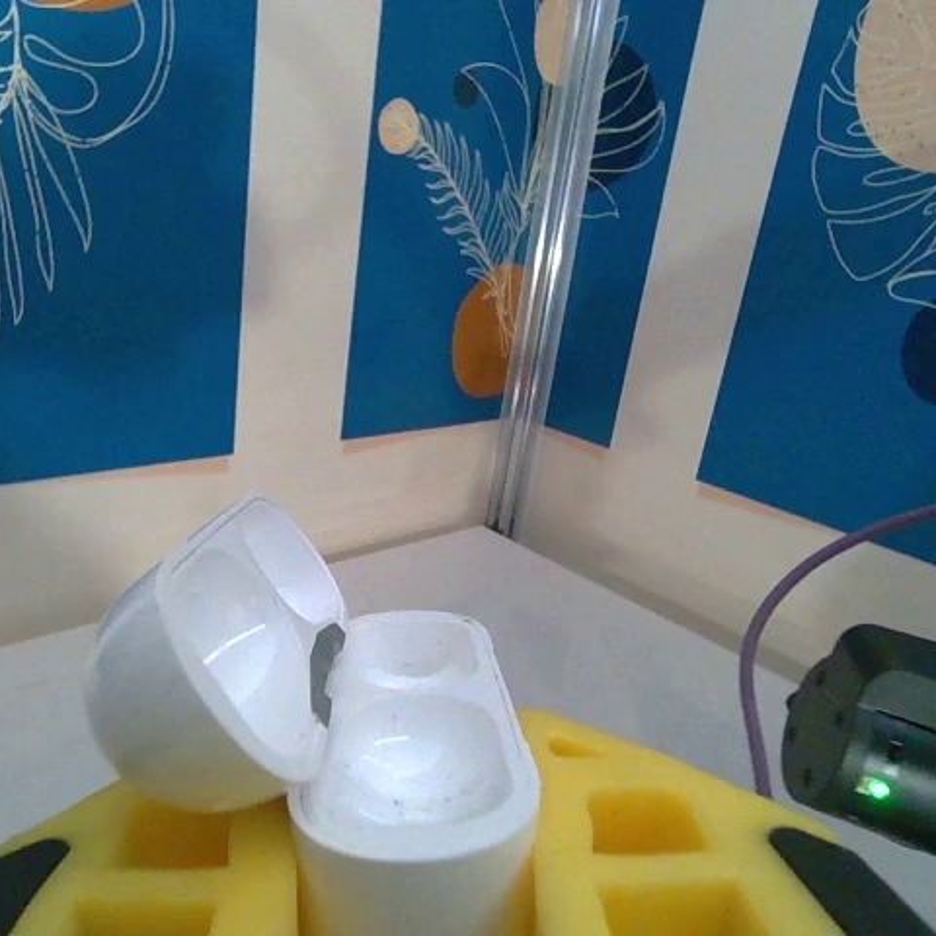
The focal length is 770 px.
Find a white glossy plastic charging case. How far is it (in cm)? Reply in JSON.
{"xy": [416, 788], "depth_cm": 6.6}
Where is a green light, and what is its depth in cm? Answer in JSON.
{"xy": [876, 788], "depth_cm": 25.6}
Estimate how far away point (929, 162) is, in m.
0.63
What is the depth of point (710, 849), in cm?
6.5
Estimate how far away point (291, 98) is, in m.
0.64
